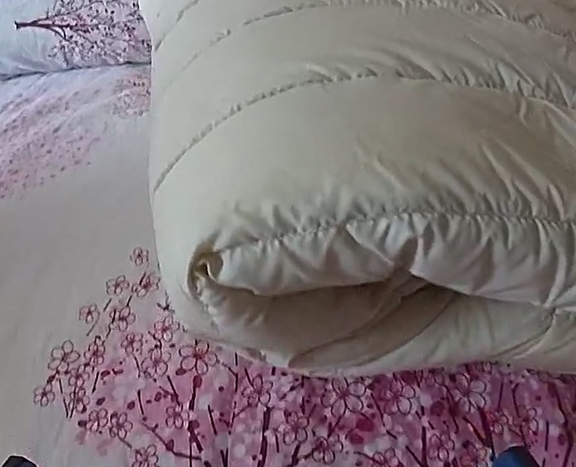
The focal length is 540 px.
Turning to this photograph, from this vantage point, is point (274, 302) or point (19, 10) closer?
point (274, 302)

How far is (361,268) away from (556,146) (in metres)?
0.07

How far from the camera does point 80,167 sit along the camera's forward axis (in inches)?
11.39

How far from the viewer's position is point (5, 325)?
19.8 centimetres

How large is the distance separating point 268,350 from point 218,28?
0.11 metres

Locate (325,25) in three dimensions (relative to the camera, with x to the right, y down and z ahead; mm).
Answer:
(12, -65, 160)

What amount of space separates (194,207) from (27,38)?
13.49 inches

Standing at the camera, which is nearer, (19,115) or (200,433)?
(200,433)

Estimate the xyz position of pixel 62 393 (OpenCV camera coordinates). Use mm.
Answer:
(-81, 56, 175)

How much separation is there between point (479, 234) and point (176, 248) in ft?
0.23

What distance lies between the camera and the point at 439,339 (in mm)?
168

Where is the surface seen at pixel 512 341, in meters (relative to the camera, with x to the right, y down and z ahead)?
(0.075, 0.034, 0.165)

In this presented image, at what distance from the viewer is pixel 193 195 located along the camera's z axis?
126 millimetres

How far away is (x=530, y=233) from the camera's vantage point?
119mm

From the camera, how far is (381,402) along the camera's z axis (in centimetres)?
17.7

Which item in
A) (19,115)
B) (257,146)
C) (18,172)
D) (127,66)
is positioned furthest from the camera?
(127,66)

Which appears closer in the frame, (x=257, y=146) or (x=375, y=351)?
(x=257, y=146)

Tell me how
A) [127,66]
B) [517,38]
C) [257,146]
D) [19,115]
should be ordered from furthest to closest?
[127,66]
[19,115]
[517,38]
[257,146]

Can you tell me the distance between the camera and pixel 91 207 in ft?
0.85

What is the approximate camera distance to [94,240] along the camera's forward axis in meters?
0.24

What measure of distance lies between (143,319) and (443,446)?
0.12 meters

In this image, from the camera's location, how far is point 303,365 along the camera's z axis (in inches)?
6.34

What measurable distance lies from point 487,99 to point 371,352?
0.09 metres
